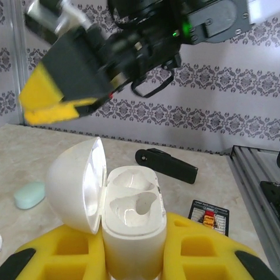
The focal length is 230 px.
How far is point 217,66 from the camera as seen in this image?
26.03 inches

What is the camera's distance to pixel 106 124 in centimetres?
80.1

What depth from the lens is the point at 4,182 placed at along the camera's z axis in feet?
1.539

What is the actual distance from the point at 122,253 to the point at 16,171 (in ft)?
1.710

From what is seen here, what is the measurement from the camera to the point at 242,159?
26.64 inches

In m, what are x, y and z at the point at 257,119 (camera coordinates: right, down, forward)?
(0.356, -0.062, 0.696)

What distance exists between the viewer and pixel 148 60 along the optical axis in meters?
0.259

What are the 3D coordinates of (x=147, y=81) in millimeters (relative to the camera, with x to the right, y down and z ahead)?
(22, -182, 712)

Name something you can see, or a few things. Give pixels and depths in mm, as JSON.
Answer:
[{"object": "pale green case", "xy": [29, 195], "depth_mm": 406}, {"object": "white charging case", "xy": [132, 216], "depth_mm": 75}]

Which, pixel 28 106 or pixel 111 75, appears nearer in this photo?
pixel 28 106

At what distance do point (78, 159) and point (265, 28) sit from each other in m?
0.711

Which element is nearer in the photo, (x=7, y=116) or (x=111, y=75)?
(x=111, y=75)

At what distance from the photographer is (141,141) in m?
0.798

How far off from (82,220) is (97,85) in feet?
0.485

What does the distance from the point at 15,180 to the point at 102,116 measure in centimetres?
38.1

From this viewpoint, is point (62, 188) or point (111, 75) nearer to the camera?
point (62, 188)

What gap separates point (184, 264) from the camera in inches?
2.43

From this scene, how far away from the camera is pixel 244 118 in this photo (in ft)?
2.299
